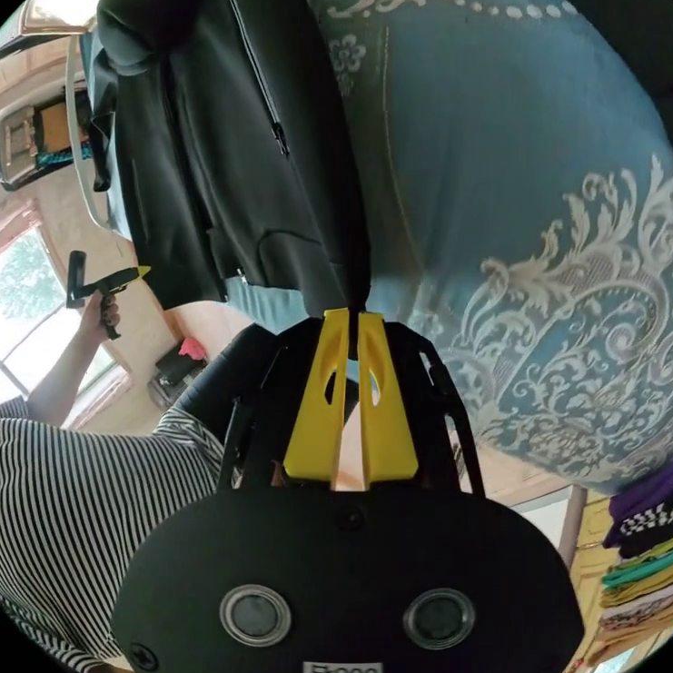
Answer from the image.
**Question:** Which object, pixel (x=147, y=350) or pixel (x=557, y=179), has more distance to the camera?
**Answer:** Pixel (x=147, y=350)

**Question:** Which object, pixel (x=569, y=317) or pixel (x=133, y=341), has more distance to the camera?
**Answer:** Pixel (x=133, y=341)

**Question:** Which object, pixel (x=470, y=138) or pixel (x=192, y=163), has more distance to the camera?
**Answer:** Pixel (x=192, y=163)

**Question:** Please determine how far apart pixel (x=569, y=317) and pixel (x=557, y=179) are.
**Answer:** 0.097 m

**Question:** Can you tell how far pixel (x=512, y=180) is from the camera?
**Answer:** 0.112 m

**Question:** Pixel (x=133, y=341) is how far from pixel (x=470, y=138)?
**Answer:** 3.824 m

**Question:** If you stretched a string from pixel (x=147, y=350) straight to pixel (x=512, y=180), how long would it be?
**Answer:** 3.957 m

